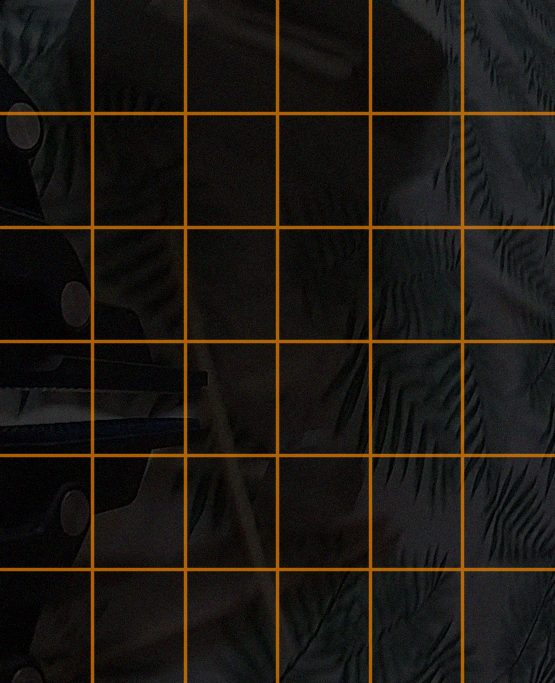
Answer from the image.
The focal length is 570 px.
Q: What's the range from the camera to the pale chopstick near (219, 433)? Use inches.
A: 9.6
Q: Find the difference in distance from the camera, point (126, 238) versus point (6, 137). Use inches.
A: 6.7
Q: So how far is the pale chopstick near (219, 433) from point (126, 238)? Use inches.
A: 3.7
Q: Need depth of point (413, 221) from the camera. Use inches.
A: 13.8
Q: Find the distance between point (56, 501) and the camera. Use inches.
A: 3.1
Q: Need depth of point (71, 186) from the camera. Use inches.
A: 9.0
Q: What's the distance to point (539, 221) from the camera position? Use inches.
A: 17.9
